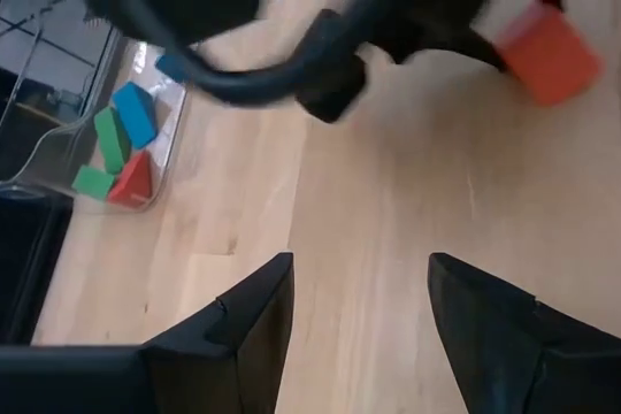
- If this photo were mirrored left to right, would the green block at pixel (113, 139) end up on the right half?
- Yes.
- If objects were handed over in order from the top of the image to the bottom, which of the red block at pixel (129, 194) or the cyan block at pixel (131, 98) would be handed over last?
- The red block.
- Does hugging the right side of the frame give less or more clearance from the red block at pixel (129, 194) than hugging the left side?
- More.
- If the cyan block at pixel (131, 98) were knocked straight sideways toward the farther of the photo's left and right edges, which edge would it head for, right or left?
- Right.
